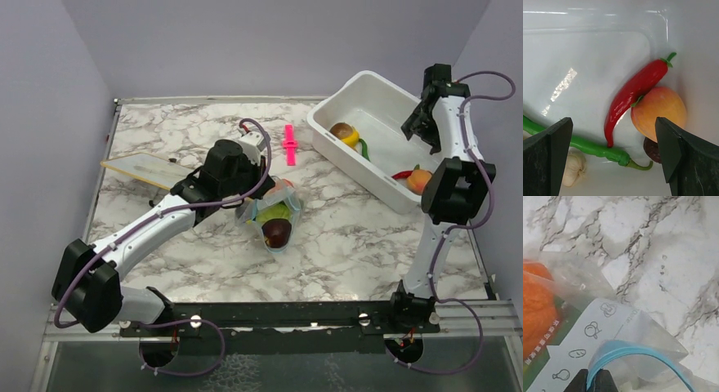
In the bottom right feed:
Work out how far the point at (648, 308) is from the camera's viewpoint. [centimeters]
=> Approximately 37.5 cm
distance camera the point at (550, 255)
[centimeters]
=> Approximately 35.0 cm
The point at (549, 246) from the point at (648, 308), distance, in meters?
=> Approximately 0.119 m
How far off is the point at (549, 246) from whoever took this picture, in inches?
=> Approximately 13.9 in
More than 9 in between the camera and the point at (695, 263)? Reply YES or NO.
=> YES
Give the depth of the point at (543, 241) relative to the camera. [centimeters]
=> Approximately 35.1 cm
